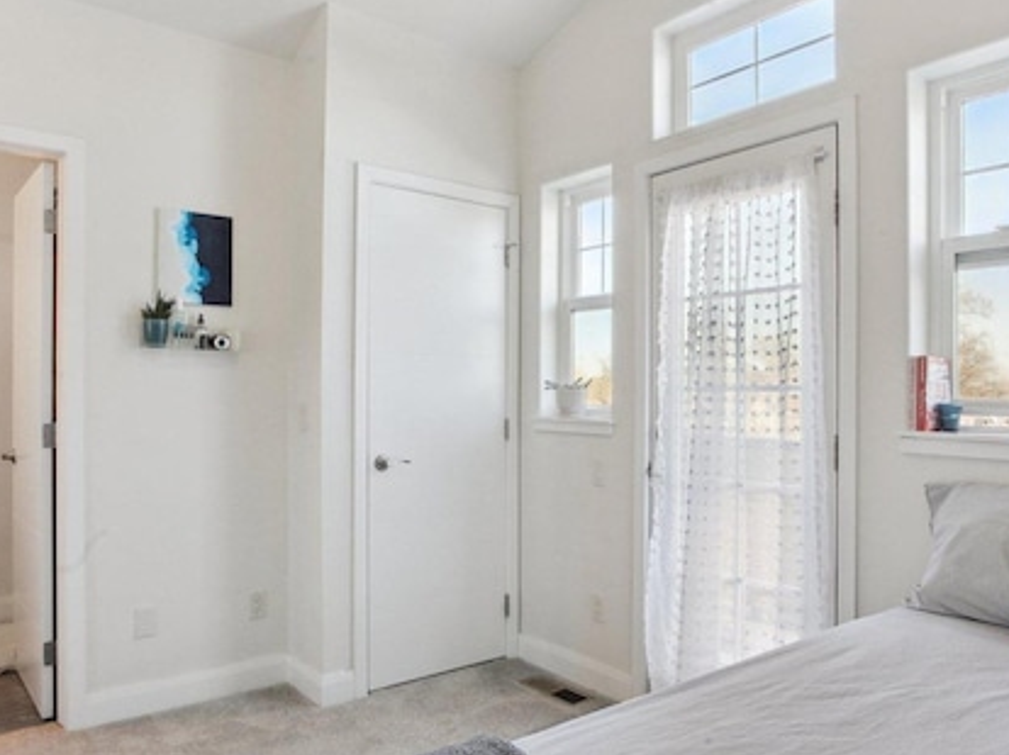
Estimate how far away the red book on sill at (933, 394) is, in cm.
222.5
